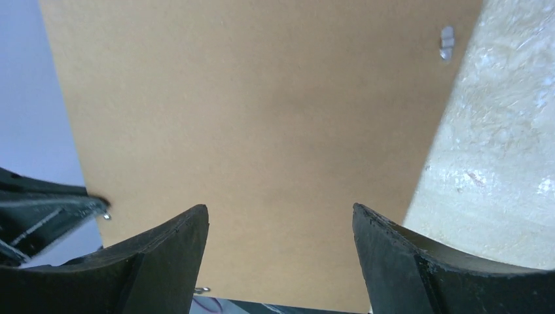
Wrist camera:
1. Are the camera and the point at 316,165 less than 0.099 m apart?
no
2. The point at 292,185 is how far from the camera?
~0.26 m
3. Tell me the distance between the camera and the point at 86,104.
~0.23 m
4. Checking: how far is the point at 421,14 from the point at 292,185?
~0.16 m
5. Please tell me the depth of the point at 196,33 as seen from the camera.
~0.21 m
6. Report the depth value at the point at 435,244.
~0.09 m
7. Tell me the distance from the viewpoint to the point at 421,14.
~0.20 m
